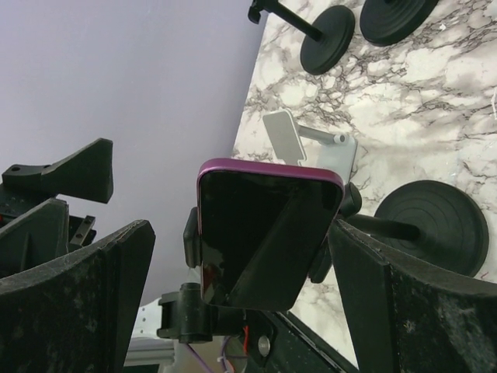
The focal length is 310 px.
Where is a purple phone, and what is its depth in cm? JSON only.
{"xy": [266, 214], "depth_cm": 15.9}
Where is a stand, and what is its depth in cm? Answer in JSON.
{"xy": [389, 21], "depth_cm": 38.5}
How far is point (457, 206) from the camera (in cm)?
27.4
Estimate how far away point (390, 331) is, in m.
0.08
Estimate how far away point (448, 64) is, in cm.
32.4
